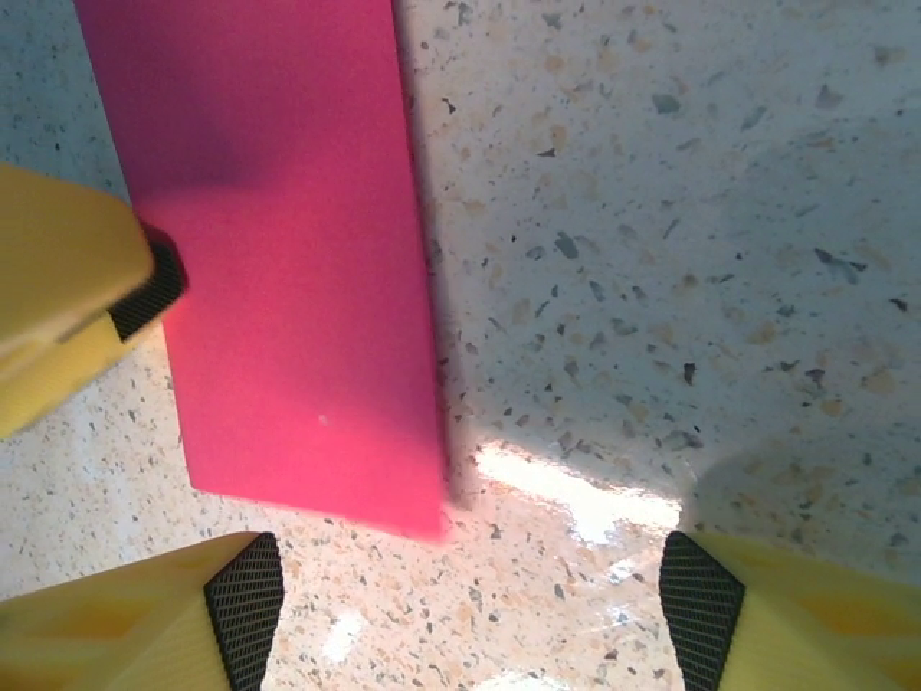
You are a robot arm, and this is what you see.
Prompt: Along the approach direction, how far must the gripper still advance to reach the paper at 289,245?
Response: The paper at 289,245: 5.8 centimetres.

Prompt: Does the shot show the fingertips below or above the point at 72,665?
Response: The fingertips appear above the point at 72,665 in the shot.

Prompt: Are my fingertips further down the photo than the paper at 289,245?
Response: Yes.

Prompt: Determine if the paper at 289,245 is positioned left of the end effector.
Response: yes

